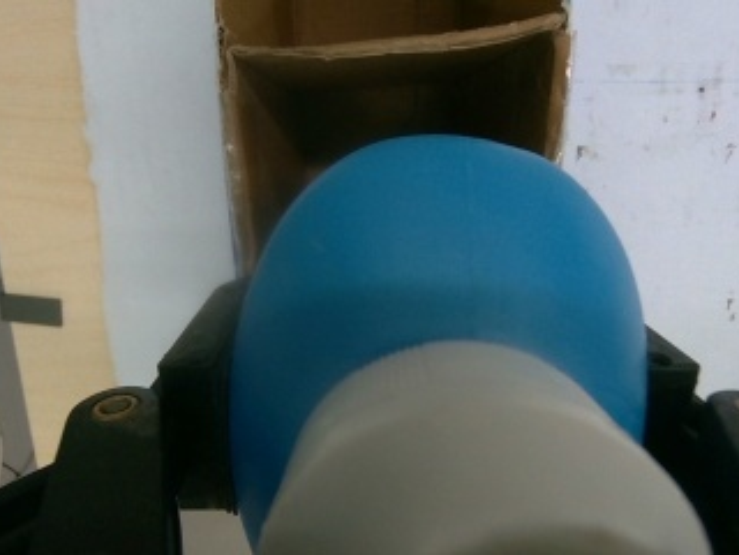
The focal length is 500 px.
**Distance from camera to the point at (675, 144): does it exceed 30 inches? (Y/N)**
N

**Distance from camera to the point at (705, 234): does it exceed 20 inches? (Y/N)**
N

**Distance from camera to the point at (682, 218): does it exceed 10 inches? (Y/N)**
Y

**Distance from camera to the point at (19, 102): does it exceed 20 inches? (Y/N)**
N

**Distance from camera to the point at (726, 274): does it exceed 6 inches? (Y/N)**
Y

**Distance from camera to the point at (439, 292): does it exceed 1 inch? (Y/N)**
Y

